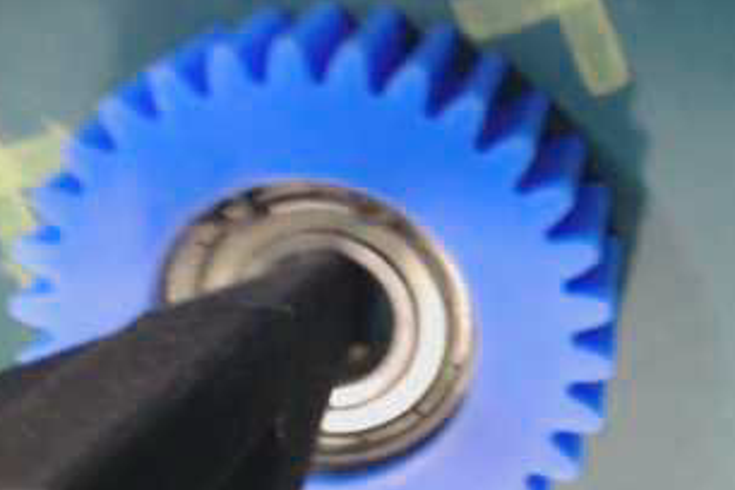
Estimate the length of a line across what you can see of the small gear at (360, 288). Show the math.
Actual size ≈ 6.2 cm
Endpoints: (124, 85), (576, 474)
Size in the image = √((576 - 124)² + (474 - 85)²) = 596 px
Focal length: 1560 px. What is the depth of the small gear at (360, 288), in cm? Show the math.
Depth = focal length × actual size / size in the image = 1560 × 6.2 / 596 = 16.2 cm
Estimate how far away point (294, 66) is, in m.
0.15
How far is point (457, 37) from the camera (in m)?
0.17
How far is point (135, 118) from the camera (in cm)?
15.9
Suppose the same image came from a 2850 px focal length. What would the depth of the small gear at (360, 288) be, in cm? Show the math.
Depth = focal length × actual size / size in the image = 2850 × 6.2 / 596 = 29.6 cm
